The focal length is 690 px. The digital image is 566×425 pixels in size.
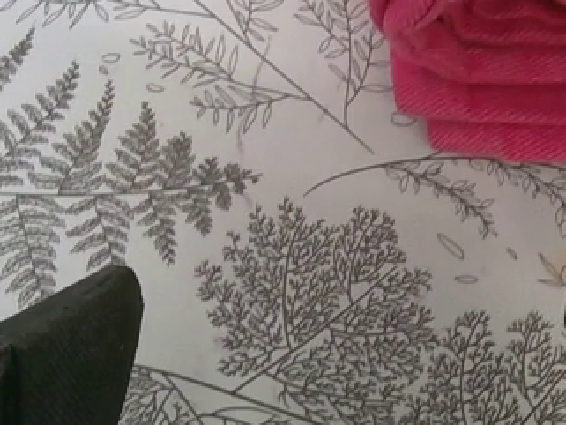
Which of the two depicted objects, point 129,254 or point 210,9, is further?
point 210,9

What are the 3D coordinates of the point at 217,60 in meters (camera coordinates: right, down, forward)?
(-0.019, -0.045, 0.204)

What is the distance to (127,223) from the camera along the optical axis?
190 mm

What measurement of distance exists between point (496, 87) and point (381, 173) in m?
0.04

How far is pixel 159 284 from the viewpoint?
18.5cm

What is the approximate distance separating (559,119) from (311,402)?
3.77 inches

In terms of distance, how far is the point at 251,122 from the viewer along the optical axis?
19.7 centimetres

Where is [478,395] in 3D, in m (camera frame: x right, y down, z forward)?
(0.049, 0.046, 0.170)

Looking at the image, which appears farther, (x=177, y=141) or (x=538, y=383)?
(x=177, y=141)

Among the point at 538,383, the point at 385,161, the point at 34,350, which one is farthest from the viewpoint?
the point at 385,161

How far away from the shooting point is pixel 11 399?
9.7 cm

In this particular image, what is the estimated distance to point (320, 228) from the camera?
0.611ft

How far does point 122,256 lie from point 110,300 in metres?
0.05

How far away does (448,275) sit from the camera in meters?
0.18

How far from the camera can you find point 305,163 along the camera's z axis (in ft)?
0.63

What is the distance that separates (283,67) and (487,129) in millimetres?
62

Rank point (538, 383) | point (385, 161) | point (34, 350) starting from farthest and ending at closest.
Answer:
1. point (385, 161)
2. point (538, 383)
3. point (34, 350)

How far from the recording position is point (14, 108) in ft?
0.67

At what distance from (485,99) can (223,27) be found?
8.1 centimetres

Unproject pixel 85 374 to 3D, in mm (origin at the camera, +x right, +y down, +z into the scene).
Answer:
(-34, 28, 122)

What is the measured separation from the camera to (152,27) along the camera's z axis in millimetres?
209

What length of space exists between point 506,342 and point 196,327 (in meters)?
0.08
